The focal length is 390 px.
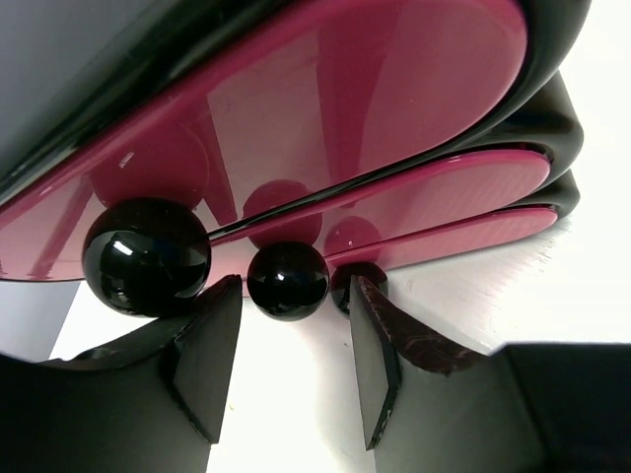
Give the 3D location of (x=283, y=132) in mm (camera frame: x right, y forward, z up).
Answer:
(-5, 79, 22)

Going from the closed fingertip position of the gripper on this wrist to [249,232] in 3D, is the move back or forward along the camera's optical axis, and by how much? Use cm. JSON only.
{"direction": "back", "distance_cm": 2.3}

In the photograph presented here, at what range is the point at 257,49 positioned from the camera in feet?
0.196

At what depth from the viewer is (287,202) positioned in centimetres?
11.1

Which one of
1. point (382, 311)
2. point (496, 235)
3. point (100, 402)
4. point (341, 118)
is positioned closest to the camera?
point (100, 402)

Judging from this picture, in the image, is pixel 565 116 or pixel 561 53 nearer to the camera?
pixel 561 53

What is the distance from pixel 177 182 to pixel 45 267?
0.078 m

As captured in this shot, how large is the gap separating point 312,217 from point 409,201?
1.21 inches

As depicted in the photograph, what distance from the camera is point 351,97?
0.072 m

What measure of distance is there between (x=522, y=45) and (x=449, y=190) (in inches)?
2.18

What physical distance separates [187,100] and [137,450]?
0.062 meters

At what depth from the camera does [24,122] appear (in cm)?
7.5

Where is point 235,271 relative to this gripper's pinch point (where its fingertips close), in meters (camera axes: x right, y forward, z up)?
(-0.026, 0.015, 0.003)

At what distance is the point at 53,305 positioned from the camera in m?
0.460

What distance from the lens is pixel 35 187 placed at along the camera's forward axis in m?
0.087

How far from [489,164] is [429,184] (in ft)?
0.054

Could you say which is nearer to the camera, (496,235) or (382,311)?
(382,311)

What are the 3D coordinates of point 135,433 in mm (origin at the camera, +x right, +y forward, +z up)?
(-29, 64, -32)

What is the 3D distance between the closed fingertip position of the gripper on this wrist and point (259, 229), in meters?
0.033

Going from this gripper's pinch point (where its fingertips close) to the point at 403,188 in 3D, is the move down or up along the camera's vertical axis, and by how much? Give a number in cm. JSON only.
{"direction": "up", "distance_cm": 3.2}

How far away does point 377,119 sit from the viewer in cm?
7.9

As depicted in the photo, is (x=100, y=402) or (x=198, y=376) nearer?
(x=100, y=402)

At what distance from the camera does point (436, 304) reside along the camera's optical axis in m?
0.202

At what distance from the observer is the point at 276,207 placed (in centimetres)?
11.3

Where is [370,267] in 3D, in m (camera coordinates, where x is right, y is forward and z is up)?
(0.030, 0.184, -0.013)

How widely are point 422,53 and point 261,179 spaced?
0.048 m

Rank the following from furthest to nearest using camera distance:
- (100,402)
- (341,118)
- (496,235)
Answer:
(496,235)
(341,118)
(100,402)
